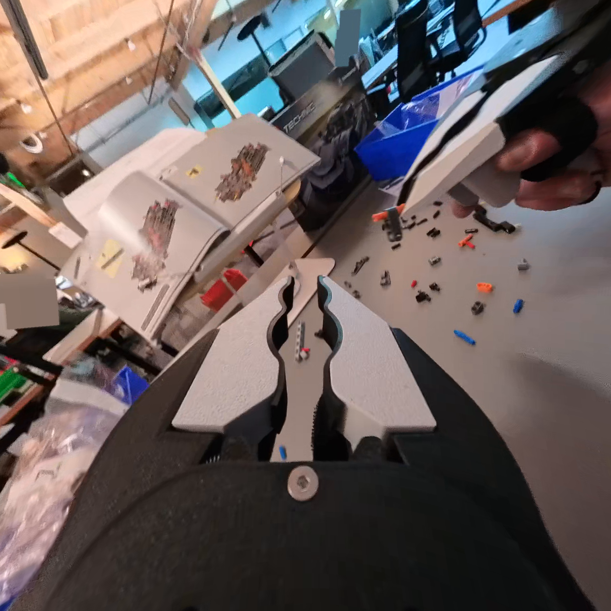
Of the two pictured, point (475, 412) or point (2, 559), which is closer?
point (475, 412)

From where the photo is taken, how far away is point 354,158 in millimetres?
729

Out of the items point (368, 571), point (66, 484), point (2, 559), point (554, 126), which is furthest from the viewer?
point (66, 484)

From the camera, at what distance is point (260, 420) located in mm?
69

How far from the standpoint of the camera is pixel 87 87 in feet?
15.28

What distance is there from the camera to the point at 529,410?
0.21 metres

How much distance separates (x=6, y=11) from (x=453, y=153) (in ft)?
15.25

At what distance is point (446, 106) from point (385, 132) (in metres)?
0.14

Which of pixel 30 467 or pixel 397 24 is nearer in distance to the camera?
pixel 30 467

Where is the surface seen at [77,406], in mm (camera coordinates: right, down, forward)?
(-293, 130, 329)

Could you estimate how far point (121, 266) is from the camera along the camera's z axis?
1.346ft

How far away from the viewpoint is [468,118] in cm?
17.2

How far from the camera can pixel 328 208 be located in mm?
698

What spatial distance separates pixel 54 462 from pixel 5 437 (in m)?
1.72

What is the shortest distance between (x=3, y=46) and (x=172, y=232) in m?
5.57

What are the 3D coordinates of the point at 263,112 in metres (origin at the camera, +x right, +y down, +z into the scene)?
(-0.663, -3.029, 4.030)

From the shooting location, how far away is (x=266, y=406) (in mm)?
69
